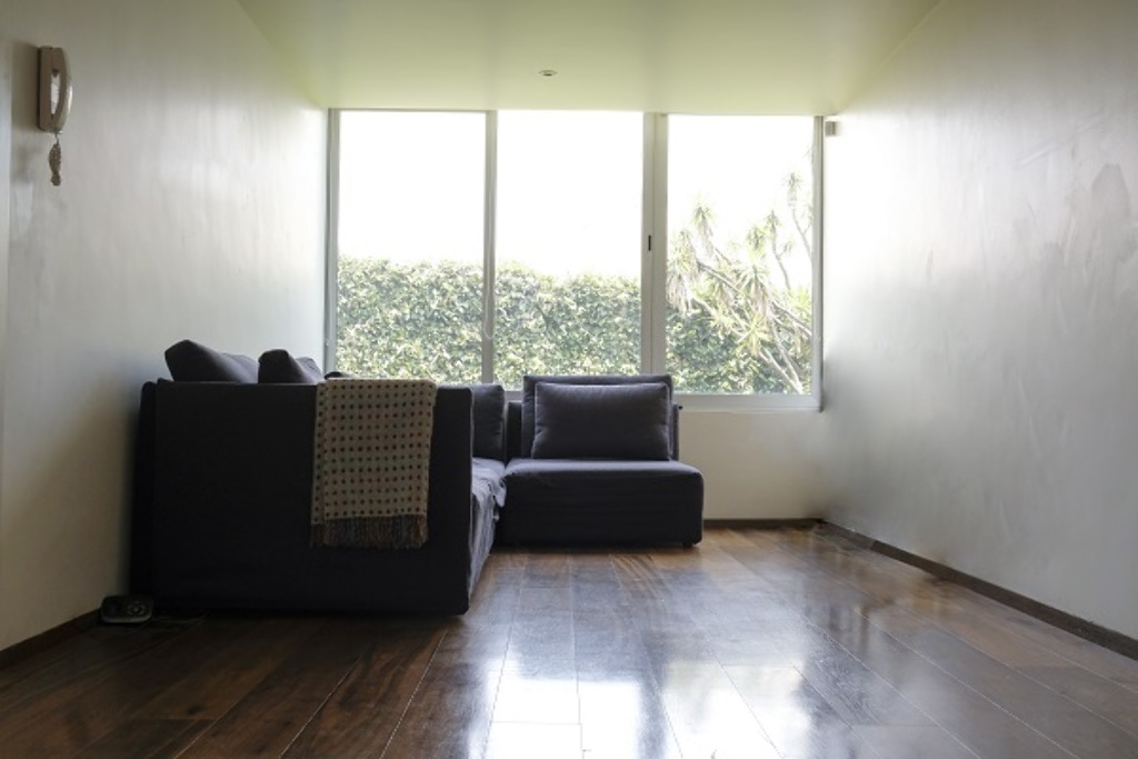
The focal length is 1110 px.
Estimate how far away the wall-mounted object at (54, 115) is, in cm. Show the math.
Opposite edges: (54, 46), (54, 186)
Real span ≈ 37.8 cm
Apparent span = 186 − 46 = 140 px
Distance = focal length × real span / apparent span = 1110 × 37.8 / 140 = 299.7 cm
